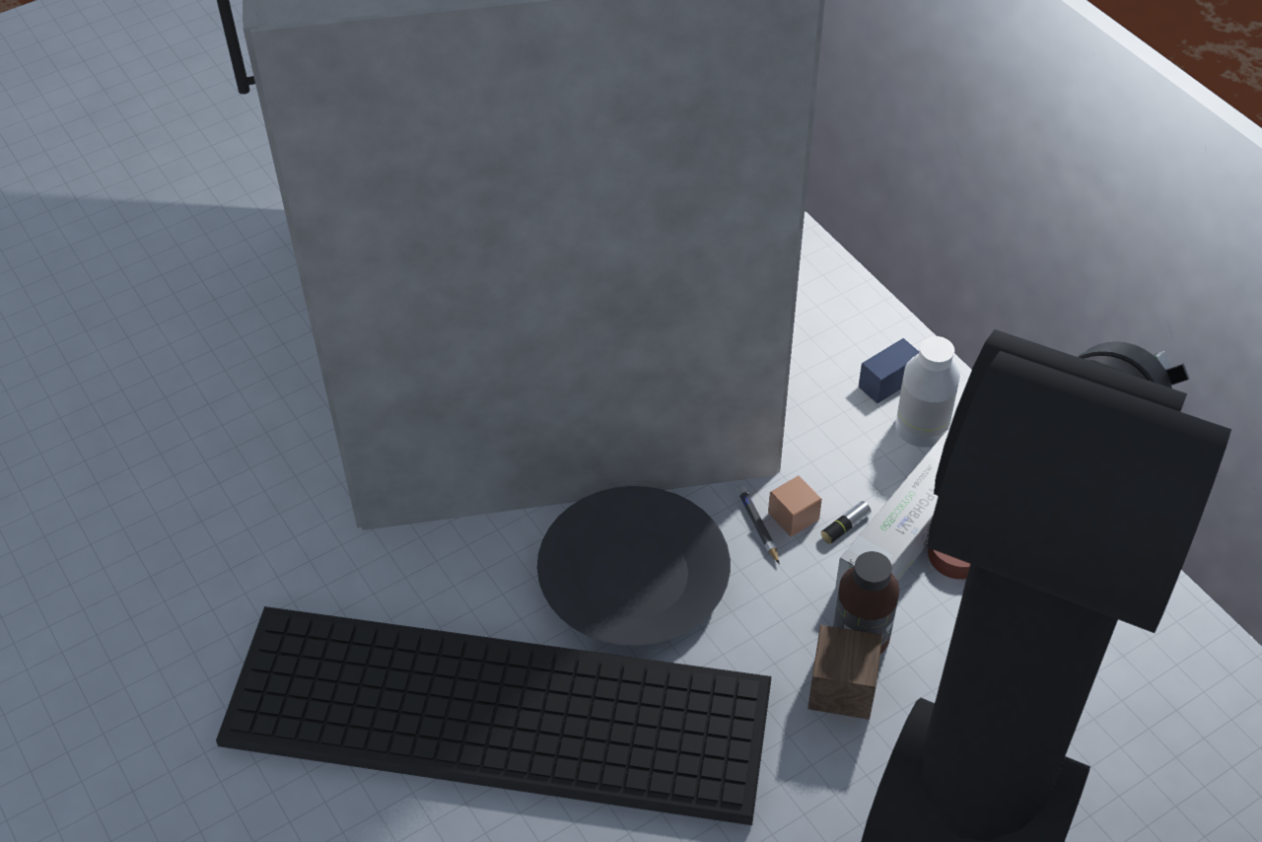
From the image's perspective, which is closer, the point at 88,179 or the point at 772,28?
the point at 772,28

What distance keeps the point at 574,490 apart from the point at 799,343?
0.942ft

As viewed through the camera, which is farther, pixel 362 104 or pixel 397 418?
pixel 397 418

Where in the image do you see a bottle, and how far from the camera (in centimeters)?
[928,393], 149.6 centimeters

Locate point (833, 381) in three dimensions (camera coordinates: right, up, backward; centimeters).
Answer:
(19.3, 3.8, -160.6)

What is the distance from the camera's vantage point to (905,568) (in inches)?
57.38

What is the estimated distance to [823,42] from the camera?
2.09 metres

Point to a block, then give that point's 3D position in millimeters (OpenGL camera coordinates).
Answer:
(885,370), at (237, 47, -1568)

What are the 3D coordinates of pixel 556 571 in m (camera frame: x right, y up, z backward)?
(-0.064, -0.130, -1.453)

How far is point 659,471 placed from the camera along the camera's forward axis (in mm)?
1503

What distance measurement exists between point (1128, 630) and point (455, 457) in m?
0.59

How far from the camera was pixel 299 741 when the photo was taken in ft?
4.42

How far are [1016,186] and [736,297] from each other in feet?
2.17

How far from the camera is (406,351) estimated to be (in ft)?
4.37

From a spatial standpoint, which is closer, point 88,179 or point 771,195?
point 771,195

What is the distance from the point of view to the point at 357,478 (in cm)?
144.3

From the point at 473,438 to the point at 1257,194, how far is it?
0.77 meters

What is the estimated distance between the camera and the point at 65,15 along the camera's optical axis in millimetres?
1982

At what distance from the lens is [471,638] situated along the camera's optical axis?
4.624 ft
